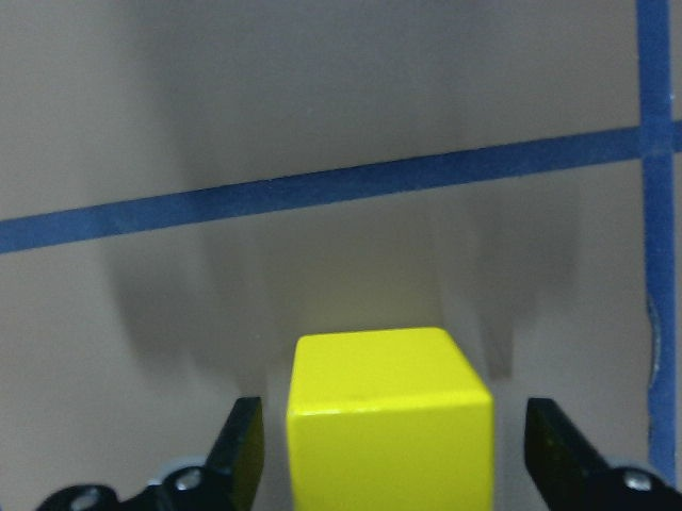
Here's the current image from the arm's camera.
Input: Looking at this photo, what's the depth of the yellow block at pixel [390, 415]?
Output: 11.9cm
